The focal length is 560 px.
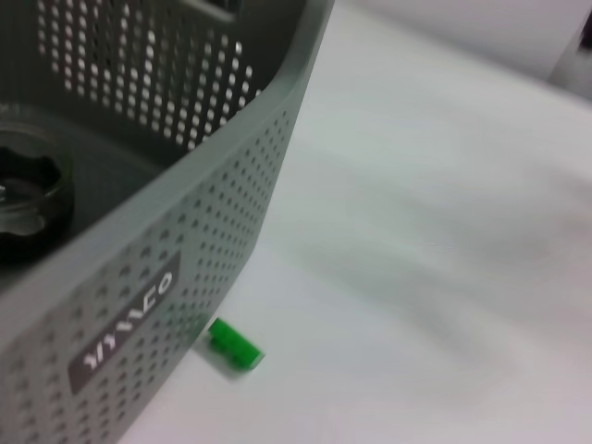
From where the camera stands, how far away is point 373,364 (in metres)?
0.34

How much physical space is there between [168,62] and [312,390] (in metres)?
0.22

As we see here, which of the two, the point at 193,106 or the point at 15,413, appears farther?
the point at 193,106

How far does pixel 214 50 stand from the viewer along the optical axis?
341 mm

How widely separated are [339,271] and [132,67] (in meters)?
0.19

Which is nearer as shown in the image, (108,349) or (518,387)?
(108,349)

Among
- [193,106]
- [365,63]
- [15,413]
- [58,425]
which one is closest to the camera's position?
[15,413]

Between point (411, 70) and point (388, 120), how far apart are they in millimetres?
129

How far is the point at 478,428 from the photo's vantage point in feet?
1.06

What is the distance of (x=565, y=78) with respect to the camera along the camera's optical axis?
2.381 feet

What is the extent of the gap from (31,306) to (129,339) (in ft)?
0.26

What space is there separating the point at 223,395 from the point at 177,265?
0.365 feet

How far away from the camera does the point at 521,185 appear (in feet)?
1.71

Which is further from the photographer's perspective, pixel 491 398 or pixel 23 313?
pixel 491 398

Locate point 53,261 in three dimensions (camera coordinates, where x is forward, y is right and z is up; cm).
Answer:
(14.0, -5.8, -0.9)

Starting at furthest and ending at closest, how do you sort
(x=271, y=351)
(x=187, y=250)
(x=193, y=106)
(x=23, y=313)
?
(x=193, y=106) → (x=271, y=351) → (x=187, y=250) → (x=23, y=313)

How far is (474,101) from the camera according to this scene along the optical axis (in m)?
0.63

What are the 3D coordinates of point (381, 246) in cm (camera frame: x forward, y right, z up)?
(41.4, 6.7, -1.5)

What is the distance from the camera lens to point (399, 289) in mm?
386

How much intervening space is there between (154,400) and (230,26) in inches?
8.32

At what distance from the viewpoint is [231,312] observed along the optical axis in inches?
13.35

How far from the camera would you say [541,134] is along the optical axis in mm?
606

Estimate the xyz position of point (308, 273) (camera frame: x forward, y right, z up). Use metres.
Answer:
(0.378, 0.012, -0.032)
